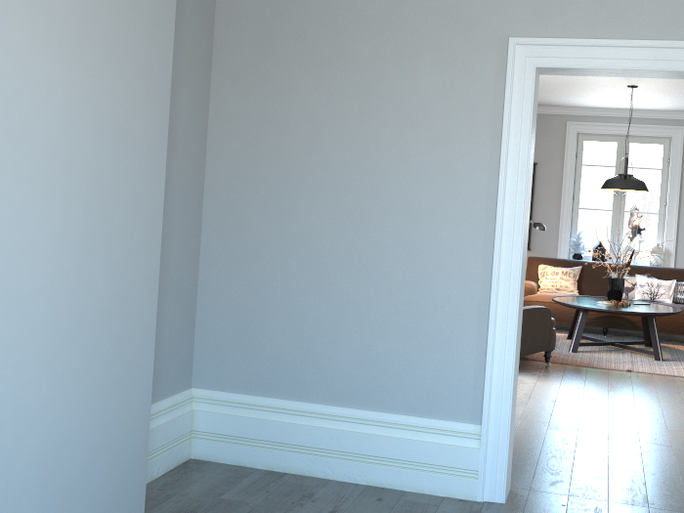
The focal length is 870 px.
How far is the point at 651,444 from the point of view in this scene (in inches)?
210

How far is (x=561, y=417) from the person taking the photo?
5.87 metres

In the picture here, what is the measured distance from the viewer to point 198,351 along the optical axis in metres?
4.58

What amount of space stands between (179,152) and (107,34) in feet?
3.89

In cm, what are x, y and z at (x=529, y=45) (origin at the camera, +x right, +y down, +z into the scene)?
(88, -99, 397)

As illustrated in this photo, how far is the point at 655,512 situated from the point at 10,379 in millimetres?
2967

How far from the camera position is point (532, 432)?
5.45 meters

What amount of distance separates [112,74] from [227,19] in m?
1.44

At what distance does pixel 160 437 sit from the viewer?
4.24m

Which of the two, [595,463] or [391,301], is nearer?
[391,301]

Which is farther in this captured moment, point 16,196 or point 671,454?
point 671,454

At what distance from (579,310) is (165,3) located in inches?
271

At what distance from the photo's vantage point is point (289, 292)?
4.42 metres

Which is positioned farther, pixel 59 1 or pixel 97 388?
pixel 97 388

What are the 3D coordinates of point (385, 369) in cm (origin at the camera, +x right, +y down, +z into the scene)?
(22, 56, 429)

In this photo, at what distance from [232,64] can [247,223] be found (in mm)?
818

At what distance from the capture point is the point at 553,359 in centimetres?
809

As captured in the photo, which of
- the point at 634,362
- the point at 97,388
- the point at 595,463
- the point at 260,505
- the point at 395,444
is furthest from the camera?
the point at 634,362

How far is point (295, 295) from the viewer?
14.5ft

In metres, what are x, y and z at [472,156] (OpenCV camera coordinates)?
(0.62, -0.48, 4.11)

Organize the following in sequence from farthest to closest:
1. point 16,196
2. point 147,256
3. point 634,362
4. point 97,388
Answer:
point 634,362, point 147,256, point 97,388, point 16,196

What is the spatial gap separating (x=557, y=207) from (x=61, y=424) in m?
8.86

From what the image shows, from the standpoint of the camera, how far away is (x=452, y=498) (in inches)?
164
